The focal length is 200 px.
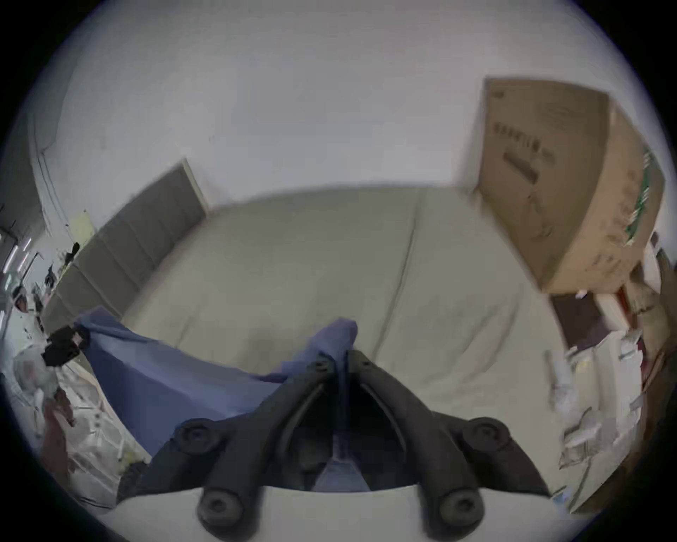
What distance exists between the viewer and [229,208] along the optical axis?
1067 mm

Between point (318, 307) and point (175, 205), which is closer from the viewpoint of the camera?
point (318, 307)

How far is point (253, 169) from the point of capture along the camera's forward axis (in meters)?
0.877

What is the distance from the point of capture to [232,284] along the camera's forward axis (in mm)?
556

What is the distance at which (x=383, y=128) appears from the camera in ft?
2.166

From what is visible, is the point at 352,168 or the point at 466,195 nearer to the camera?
the point at 466,195

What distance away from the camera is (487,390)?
242 millimetres

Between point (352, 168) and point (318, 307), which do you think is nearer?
point (318, 307)

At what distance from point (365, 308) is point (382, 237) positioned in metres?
0.246

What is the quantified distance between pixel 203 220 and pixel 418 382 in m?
1.340

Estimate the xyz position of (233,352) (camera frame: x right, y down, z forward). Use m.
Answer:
(-0.239, 0.185, 0.392)

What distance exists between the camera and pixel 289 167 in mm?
851

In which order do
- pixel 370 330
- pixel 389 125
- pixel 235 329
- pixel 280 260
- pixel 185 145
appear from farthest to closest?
pixel 185 145, pixel 389 125, pixel 280 260, pixel 235 329, pixel 370 330

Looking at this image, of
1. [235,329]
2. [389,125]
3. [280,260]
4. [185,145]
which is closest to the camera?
[235,329]

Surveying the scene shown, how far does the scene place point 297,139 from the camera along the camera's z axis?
0.746 metres

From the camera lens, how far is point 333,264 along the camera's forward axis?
0.531m

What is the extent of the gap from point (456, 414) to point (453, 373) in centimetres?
7.5

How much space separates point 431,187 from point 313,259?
60.2cm

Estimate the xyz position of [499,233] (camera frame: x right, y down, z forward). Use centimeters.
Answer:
(50.7, -11.9, 49.3)

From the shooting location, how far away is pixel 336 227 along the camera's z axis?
2.146 ft

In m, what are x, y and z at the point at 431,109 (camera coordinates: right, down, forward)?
(0.362, -0.631, 0.556)

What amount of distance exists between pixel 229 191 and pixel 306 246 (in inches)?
29.35

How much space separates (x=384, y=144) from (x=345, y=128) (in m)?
0.175
